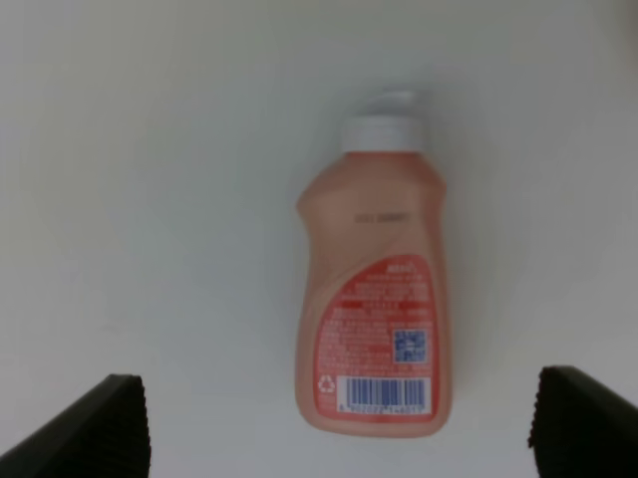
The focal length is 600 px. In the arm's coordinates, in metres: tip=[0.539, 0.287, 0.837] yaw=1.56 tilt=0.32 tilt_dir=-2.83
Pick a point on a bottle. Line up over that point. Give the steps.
Bottle: at (375, 367)
Going straight down, the gripper lands at: (357, 305)
Error right in the image ≈ 0.006 m
Error up in the image ≈ -0.022 m
Image right, in the arm's axes = (cos(yaw), sin(yaw)) = (cos(1.56), sin(1.56)) = (0.011, 1.000)
Image up, in the arm's axes = (-sin(yaw), cos(yaw)) = (-1.000, 0.011)
Move = error right * image right + error up * image up = 0.006 * (0.011, 1.000) + (-0.022) * (-1.000, 0.011) = (0.022, 0.006) m
New position = tip + move = (0.539, 0.287) + (0.022, 0.006) = (0.561, 0.293) m
Length of the move = sqrt(0.022^2 + 0.006^2) = 0.023 m
Lined up to begin with (within 0.02 m)? 0.023 >= 0.02, so no
